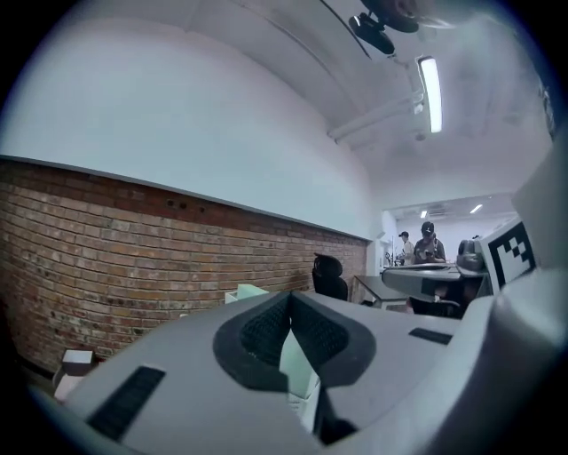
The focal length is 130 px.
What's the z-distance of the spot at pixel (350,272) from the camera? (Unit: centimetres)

201.5

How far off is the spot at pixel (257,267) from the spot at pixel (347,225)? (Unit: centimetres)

132.1

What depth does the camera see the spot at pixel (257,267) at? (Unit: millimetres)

951

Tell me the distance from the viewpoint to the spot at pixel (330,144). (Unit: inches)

64.0

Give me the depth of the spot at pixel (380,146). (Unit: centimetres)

206.7

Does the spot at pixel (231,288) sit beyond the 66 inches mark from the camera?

No.

